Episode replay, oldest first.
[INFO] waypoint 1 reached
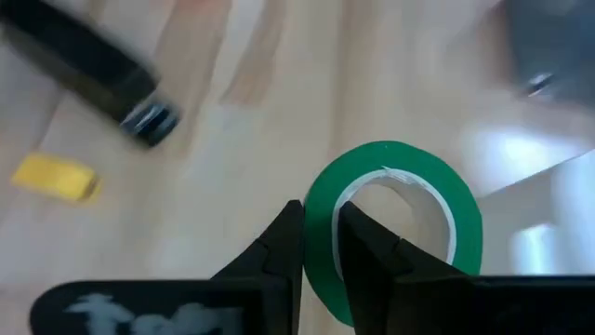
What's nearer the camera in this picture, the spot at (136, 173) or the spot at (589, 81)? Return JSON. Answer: {"answer": "spot at (136, 173)"}
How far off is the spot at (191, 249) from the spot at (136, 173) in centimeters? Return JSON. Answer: {"answer_cm": 5.9}
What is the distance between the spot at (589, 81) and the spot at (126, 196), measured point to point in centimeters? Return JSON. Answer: {"answer_cm": 38.7}
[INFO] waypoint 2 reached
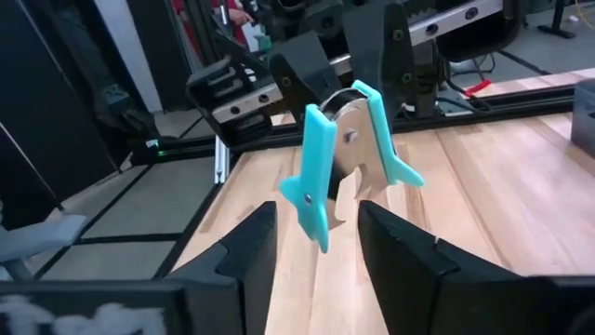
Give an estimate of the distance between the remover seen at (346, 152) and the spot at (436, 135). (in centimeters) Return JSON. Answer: {"answer_cm": 49.7}
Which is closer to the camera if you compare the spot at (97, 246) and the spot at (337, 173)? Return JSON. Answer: {"answer": "spot at (337, 173)"}
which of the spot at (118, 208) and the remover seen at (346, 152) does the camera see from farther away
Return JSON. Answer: {"answer": "spot at (118, 208)"}
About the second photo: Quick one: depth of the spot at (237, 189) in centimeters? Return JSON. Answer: {"answer_cm": 52.3}
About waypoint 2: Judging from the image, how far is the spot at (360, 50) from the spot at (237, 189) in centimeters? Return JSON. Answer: {"answer_cm": 41.2}
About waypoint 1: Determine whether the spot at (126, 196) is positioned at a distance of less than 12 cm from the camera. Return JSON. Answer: {"answer": false}
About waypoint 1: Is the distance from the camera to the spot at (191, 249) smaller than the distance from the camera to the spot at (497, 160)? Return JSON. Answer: {"answer": true}
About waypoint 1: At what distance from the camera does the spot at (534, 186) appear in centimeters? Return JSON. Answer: {"answer_cm": 17.3}
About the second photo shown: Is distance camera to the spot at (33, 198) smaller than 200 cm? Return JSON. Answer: {"answer": false}
